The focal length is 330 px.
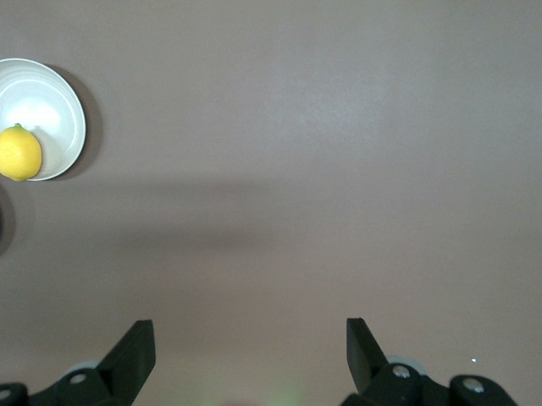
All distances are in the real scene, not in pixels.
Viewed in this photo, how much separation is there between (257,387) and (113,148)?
1.789ft

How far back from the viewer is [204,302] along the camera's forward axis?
63.0 cm

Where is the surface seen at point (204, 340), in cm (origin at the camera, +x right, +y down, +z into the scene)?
(-13.6, 27.0, 64.6)

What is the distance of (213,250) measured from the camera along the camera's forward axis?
2.001 feet

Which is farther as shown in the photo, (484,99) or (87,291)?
(87,291)

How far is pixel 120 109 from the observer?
0.562 metres

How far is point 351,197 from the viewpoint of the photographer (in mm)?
589

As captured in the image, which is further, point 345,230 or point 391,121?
point 345,230

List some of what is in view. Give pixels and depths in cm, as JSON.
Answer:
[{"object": "lemon", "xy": [19, 153], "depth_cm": 52.6}]

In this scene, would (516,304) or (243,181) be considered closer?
(243,181)

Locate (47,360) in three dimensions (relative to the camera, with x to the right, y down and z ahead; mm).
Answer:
(-457, 317, 656)

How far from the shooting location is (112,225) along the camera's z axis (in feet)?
1.975

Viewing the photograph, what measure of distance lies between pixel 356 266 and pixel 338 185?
159 mm

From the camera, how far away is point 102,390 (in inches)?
3.79

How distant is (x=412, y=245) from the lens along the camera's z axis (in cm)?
60.6

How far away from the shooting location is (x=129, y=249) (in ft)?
2.003

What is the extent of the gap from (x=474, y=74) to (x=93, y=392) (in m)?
0.658

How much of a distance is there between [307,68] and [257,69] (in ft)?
0.274
